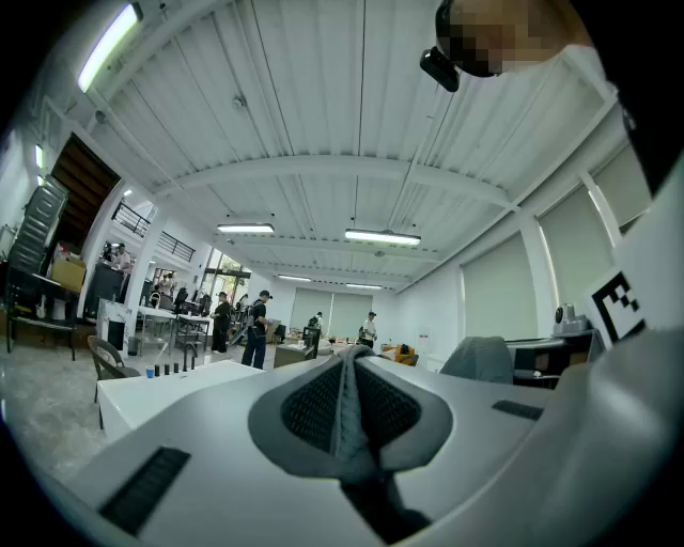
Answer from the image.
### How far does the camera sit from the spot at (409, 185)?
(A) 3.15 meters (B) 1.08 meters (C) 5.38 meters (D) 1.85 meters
(D)

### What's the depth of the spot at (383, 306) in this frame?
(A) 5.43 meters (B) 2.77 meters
(A)

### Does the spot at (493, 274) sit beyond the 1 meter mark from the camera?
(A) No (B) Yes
(B)

